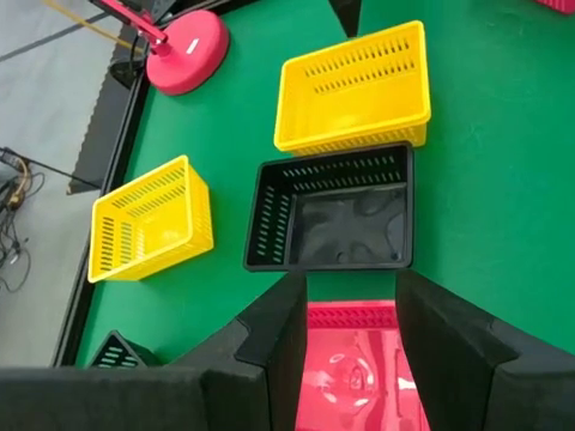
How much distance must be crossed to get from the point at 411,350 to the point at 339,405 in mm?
264

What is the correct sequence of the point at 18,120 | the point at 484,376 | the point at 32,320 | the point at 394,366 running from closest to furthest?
the point at 484,376
the point at 394,366
the point at 32,320
the point at 18,120

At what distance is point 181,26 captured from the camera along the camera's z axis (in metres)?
0.631

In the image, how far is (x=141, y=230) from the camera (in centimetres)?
53.5

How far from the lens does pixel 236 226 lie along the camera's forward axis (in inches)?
18.13

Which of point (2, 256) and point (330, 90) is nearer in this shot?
point (330, 90)

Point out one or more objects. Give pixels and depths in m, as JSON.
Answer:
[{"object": "red basket", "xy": [351, 360], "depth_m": 0.330}]

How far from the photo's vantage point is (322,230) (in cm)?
39.6

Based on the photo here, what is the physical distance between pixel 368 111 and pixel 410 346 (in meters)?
0.365

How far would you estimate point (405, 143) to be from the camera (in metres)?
0.324

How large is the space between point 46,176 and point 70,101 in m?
0.560

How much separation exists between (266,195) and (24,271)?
2.316 m

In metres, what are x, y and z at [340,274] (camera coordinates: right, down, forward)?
(0.052, 0.057, 0.374)

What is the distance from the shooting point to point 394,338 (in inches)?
12.56

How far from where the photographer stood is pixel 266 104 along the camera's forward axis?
0.516 m

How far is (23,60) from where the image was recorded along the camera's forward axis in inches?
131.86

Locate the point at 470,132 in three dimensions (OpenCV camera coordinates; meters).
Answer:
(0.177, -0.081, 0.363)

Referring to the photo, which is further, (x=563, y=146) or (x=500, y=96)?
(x=500, y=96)
